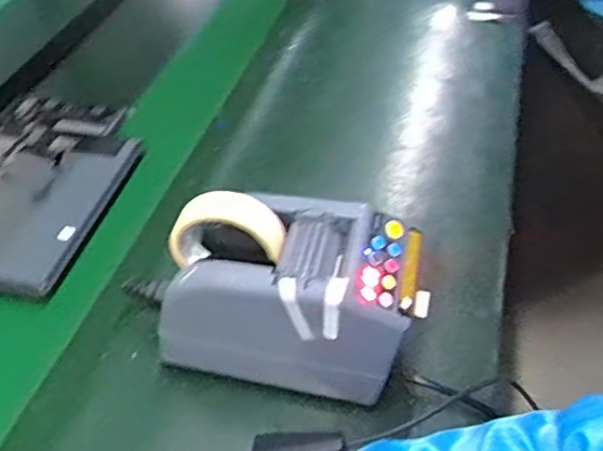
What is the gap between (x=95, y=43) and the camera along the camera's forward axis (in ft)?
4.326

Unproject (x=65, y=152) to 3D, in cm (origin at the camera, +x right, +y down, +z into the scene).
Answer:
(-29.7, -9.2, 77.0)

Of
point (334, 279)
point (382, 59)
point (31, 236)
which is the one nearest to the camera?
point (334, 279)

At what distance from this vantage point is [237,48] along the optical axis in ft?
3.884

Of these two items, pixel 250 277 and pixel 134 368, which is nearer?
pixel 250 277

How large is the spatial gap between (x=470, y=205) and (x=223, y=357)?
347 millimetres

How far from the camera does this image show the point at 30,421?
527 millimetres

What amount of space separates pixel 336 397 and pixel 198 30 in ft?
2.994

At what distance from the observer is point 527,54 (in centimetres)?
94.9

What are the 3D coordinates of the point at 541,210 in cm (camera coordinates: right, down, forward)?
(53.7, -3.3, 136.6)

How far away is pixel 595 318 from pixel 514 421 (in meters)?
1.113

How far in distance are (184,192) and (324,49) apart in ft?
1.199

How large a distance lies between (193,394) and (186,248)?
0.431 feet

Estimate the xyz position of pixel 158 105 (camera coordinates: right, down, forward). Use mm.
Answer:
(-320, -270, 1369)

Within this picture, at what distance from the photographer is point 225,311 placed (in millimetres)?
478

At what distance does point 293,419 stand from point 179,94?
0.960 m

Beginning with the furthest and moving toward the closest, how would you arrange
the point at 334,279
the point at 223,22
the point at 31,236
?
1. the point at 223,22
2. the point at 31,236
3. the point at 334,279

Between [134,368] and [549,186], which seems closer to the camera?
[134,368]

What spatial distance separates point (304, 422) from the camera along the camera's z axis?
0.531m

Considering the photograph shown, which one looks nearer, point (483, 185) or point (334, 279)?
point (334, 279)

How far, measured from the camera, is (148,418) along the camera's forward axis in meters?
0.532

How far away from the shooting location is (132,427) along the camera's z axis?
527mm

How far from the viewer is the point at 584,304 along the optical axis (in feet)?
4.612
